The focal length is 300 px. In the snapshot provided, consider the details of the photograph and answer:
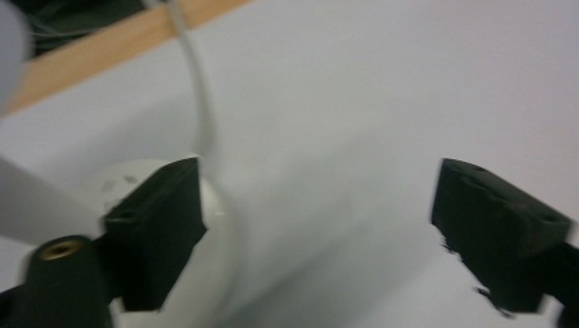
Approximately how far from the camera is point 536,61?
0.242 meters

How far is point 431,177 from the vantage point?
0.660ft

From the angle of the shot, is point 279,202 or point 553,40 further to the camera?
point 553,40

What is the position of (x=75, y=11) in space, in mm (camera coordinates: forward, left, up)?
(1388, 993, 707)

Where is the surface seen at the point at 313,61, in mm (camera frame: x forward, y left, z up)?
(263, -21, 90)

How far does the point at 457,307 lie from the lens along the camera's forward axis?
0.536 feet

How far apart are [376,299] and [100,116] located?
0.254 metres

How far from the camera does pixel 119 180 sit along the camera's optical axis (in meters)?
0.185

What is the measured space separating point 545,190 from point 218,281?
208 mm

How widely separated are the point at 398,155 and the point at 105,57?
289 mm

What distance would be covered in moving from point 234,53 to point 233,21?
46 mm

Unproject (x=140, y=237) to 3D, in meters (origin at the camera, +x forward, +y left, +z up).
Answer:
(0.066, 0.033, -0.016)

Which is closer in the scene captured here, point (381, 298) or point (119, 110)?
point (381, 298)

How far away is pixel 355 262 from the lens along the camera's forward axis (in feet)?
0.589

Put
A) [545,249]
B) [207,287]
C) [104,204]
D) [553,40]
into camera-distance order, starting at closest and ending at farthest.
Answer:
[545,249] < [207,287] < [104,204] < [553,40]

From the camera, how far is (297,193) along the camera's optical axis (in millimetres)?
204

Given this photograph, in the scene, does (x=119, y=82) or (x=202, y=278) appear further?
(x=119, y=82)

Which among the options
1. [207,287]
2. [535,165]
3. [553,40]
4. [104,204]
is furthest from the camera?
[553,40]

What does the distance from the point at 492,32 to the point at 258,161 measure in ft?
0.769

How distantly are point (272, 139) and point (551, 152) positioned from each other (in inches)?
7.61

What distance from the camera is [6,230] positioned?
0.329 ft

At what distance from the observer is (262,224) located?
0.196 metres

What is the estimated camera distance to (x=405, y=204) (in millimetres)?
194
